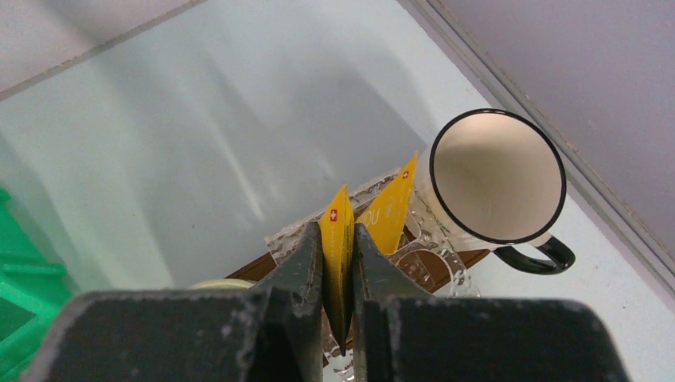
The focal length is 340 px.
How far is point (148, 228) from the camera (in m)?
0.310
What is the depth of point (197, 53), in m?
0.362
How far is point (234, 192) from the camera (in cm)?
32.3
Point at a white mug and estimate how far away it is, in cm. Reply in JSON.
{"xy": [477, 174], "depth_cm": 25.6}
